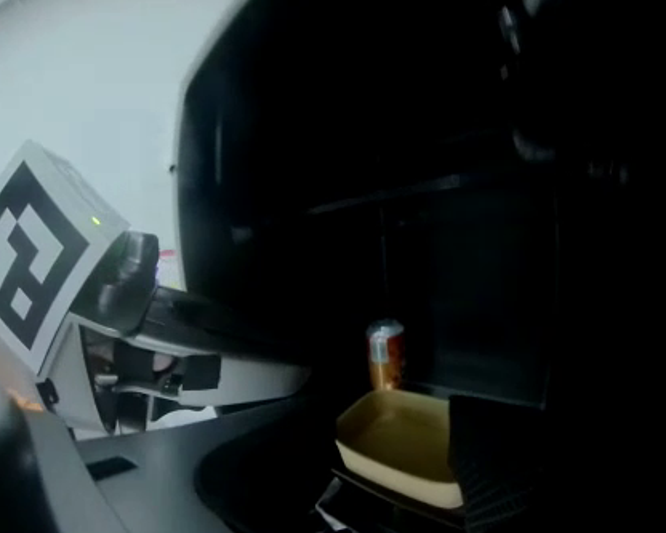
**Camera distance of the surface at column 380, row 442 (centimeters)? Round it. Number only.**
25

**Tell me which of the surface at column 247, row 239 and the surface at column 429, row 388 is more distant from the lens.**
surface at column 429, row 388

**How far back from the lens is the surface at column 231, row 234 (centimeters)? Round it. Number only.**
26

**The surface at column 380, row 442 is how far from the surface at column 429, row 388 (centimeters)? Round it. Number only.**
18

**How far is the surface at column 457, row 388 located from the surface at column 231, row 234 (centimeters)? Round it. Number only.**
41

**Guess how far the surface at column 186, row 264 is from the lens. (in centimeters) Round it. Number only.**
23

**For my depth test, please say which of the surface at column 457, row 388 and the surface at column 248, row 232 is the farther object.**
surface at column 457, row 388

